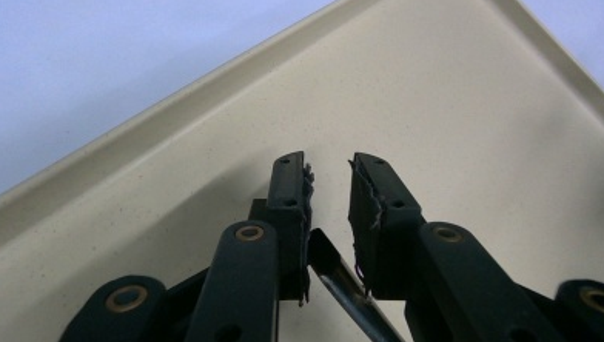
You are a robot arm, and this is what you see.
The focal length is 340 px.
Q1. How far from the camera would you say pixel column 261, row 2 is, in mm? Just the number.
A1. 157

Q2. At what distance from the camera does pixel column 593, row 133 appear, in mm? Just the number.
A2. 223

Q3. distance from camera to pixel column 16, row 187, in mm? Just the number.
A3. 87

